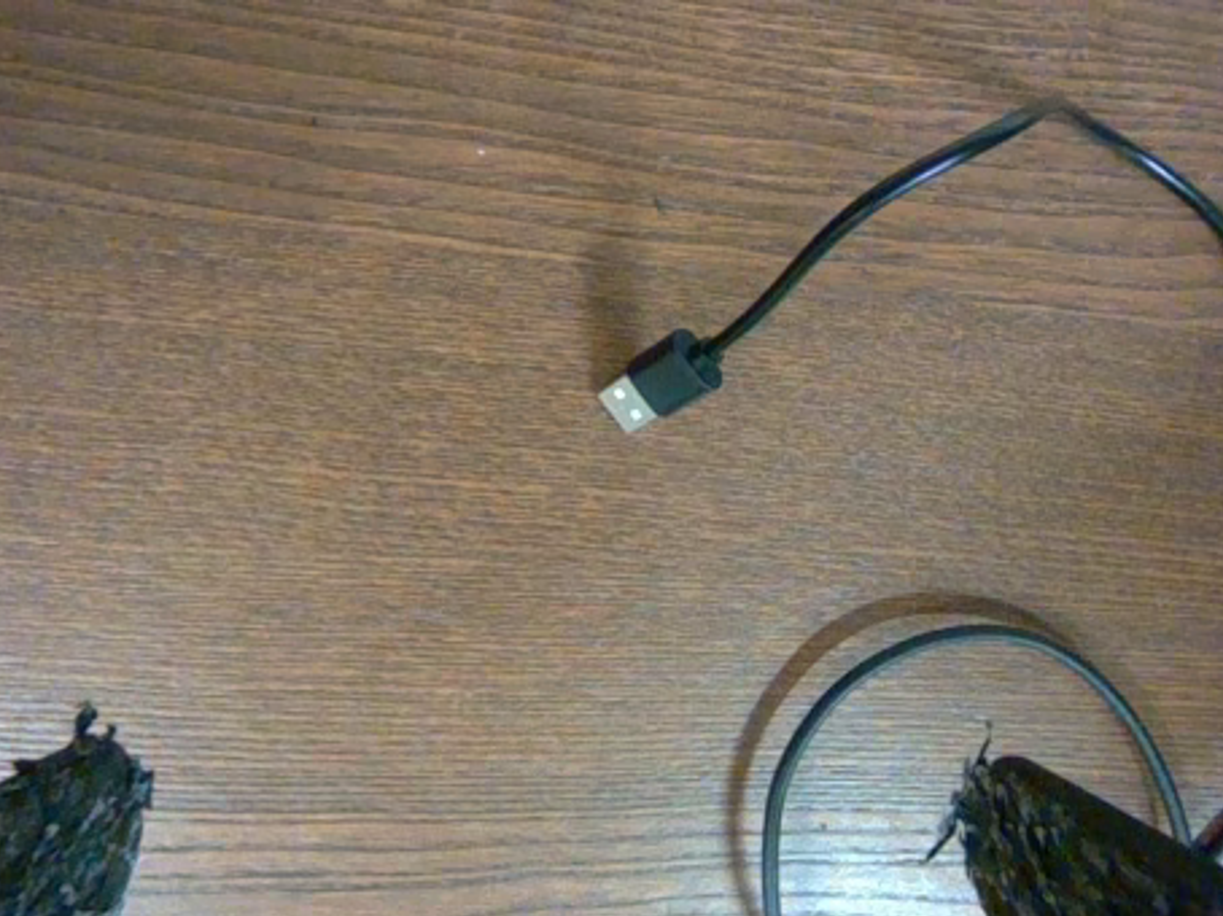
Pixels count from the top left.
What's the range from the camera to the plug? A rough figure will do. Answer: 18 cm
